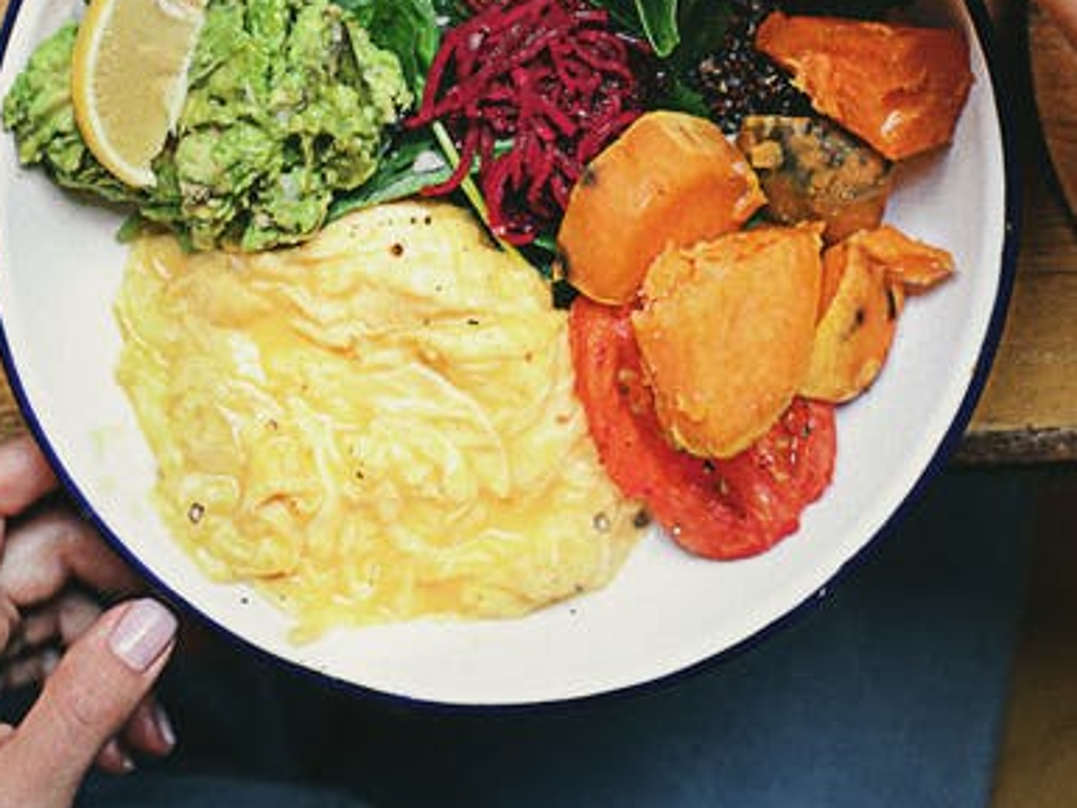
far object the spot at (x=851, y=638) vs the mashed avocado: The spot at (x=851, y=638).
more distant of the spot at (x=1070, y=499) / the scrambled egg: The spot at (x=1070, y=499).
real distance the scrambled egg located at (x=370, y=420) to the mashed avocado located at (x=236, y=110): 3.5 in.
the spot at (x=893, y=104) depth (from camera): 24.6 in.
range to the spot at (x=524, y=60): 25.8 in.
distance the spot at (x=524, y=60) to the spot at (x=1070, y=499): 11.1 in.
